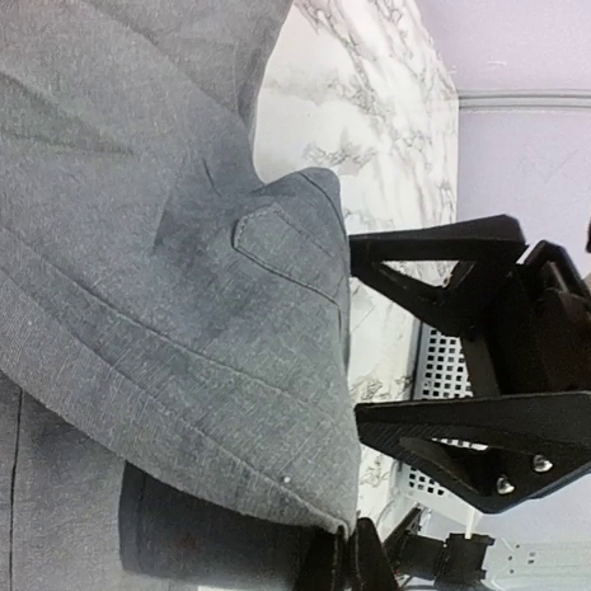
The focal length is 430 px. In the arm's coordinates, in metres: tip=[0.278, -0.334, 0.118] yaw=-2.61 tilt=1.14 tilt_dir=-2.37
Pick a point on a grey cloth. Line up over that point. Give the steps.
Grey cloth: at (155, 291)
Spot straight below the gripper: (100, 437)
Error right in the picture ~ 0.008 m
Error up in the picture ~ 0.055 m
Picture right, in the arm's axes = (cos(yaw), sin(yaw)) = (cos(-2.61), sin(-2.61)) = (-0.862, -0.507)
Picture up, in the arm's axes = (-sin(yaw), cos(yaw)) = (0.507, -0.862)
Move = error right * picture right + error up * picture up = 0.008 * (-0.862, -0.507) + 0.055 * (0.507, -0.862) = (0.021, -0.051) m
Target = tip + move = (0.278, -0.334) + (0.021, -0.051) = (0.299, -0.385) m
Distance to move = sqrt(0.021**2 + (-0.051)**2) = 0.055 m
Lined up already (within 0.02 m)? 0.055 >= 0.02, so no
